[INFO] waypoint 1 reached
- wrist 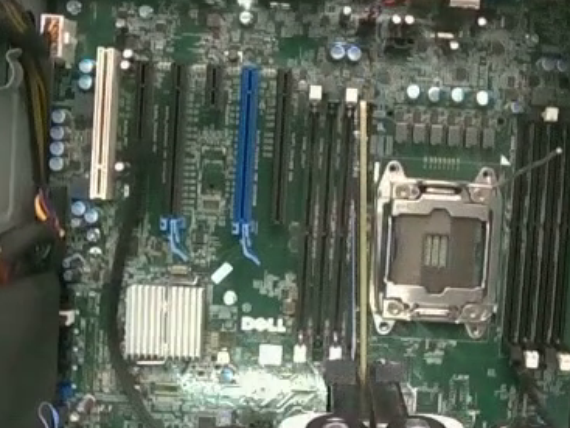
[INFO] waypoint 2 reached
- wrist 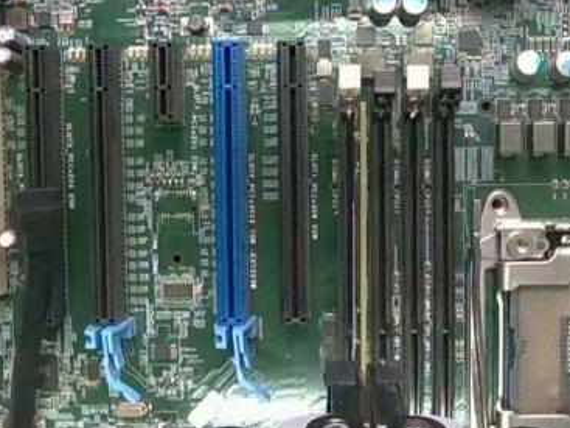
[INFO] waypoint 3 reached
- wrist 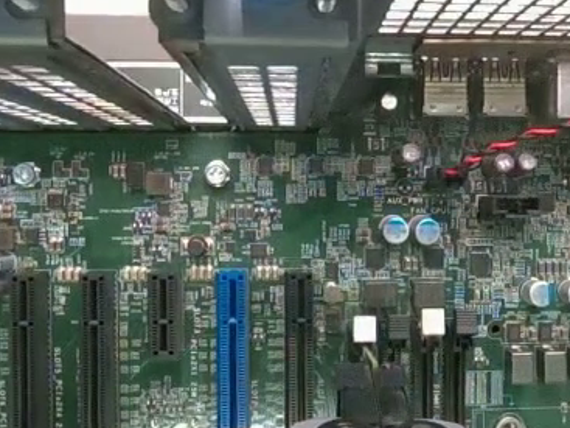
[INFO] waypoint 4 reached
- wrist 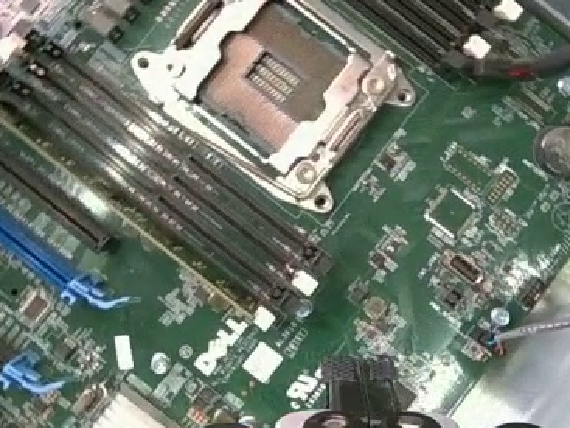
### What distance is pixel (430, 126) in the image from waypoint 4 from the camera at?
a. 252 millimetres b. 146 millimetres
a

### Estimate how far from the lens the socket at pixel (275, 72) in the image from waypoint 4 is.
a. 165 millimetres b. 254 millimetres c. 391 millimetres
b

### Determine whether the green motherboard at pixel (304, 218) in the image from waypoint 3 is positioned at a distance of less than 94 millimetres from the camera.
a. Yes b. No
b

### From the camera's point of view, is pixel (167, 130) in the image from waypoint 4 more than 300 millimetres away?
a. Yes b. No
b

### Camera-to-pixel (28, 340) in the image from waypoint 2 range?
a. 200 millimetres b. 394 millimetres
a

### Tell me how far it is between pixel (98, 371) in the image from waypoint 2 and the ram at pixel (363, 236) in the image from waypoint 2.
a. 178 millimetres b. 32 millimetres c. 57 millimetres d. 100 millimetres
d

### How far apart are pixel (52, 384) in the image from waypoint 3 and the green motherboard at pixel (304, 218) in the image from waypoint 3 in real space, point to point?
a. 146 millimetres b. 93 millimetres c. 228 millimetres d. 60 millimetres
b

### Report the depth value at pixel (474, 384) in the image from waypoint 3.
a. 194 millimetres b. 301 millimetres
a

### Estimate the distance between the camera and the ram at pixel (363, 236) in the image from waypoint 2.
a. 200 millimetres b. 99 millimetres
a

